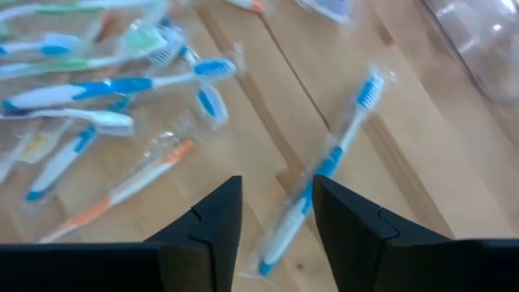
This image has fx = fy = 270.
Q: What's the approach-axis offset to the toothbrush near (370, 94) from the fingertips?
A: 107 millimeters.
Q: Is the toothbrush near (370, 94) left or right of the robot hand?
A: Right.
